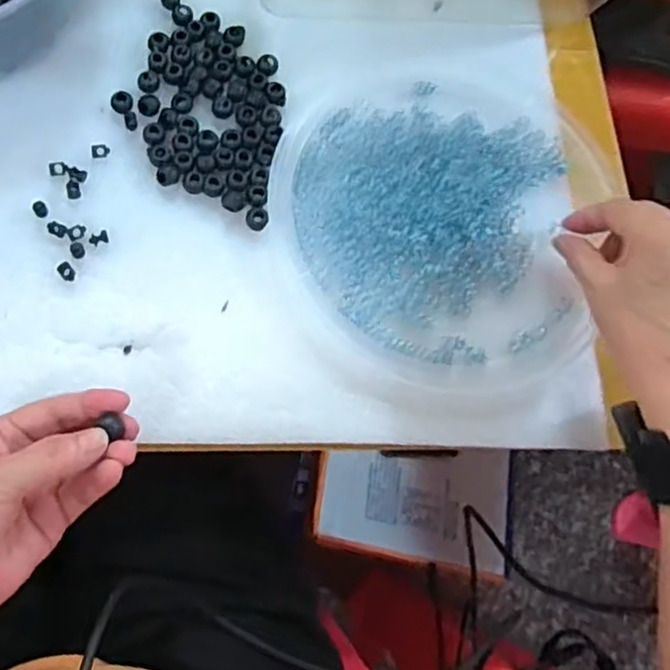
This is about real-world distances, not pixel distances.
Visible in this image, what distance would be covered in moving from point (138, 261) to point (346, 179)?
0.163 meters

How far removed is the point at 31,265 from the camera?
42.2 centimetres

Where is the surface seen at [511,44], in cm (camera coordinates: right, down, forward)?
(14.1, -24.0, 55.1)

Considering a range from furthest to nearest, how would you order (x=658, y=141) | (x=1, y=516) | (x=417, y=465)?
(x=417, y=465) → (x=658, y=141) → (x=1, y=516)

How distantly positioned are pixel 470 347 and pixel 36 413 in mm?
290

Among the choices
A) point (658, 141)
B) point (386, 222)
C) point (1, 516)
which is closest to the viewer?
point (1, 516)

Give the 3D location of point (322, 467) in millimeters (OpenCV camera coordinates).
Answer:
(-21, 145, 789)

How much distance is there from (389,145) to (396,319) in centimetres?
13.1

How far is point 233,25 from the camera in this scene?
0.488 meters

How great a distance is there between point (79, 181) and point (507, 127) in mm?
324

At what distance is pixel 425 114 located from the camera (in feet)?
1.679

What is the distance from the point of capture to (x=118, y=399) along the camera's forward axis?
0.361 m

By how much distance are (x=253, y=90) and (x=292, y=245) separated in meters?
0.126

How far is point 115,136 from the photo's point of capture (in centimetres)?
45.3

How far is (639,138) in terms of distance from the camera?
740 millimetres

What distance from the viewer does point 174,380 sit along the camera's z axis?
439 millimetres

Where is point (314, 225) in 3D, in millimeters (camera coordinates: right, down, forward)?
(-16, -80, 471)

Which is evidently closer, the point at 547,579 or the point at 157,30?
the point at 157,30

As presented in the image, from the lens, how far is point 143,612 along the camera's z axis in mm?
470

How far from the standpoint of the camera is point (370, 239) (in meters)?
0.477

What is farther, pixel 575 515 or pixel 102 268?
pixel 575 515

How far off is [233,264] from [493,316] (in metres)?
0.185

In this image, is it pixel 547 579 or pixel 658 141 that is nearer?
pixel 658 141
